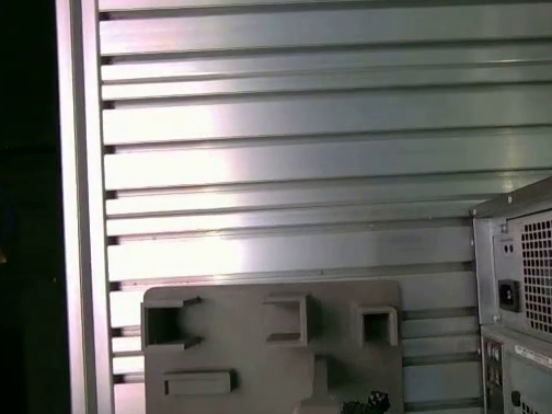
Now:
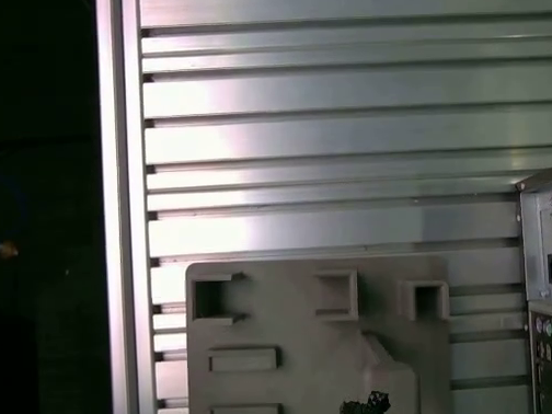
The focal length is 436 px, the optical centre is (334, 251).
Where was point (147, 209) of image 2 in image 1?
[106, 234]
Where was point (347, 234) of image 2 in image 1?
[303, 259]
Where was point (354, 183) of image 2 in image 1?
[309, 208]
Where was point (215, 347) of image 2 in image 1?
[171, 371]
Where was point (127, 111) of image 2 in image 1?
[87, 137]
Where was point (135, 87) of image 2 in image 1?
[95, 114]
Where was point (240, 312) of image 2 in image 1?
[196, 336]
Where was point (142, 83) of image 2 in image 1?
[102, 110]
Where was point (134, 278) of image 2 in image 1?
[93, 302]
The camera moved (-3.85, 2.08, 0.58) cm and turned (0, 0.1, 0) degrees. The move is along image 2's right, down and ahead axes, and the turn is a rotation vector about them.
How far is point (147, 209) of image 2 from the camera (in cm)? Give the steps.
Same point in image 1: (106, 234)
Lens distortion: small
With the camera's turn undone = (106, 234) rotated by (0, -0.1, 0) degrees = (105, 234)
Parallax in x = 105 - 147 = -42 px
Pixels from centre = 105 - 334 = -229 px
Depth = (focal length * move right - pixels from centre * move ahead) / parallax = (436 * (-3.85) - (-229) * 0.58) / (-42) = (-1678.6 - (-132.82)) / (-42) = -1545.78 / (-42) = 36.8 cm
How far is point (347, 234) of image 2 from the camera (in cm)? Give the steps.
Same point in image 1: (303, 259)
Lens distortion: small
With the camera's turn undone = (303, 259) rotated by (0, -0.1, 0) degrees = (302, 259)
Parallax in x = 302 - 347 = -45 px
Pixels from centre = 302 - 334 = -32 px
Depth = (focal length * move right - pixels from centre * move ahead) / parallax = (436 * (-3.85) - (-32) * 0.58) / (-45) = (-1678.6 - (-18.56)) / (-45) = -1660.04 / (-45) = 36.9 cm
